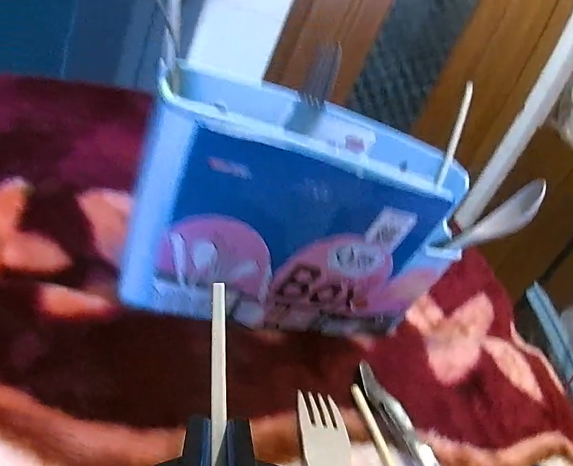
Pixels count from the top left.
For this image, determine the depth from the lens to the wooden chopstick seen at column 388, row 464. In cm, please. 18.6 centimeters
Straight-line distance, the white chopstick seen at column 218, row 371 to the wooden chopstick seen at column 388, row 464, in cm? 11.3 centimeters
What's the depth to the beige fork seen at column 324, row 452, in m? 0.173 meters
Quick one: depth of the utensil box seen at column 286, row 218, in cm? 17.9 centimeters
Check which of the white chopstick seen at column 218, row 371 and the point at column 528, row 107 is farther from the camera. the point at column 528, row 107
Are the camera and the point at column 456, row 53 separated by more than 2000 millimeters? no
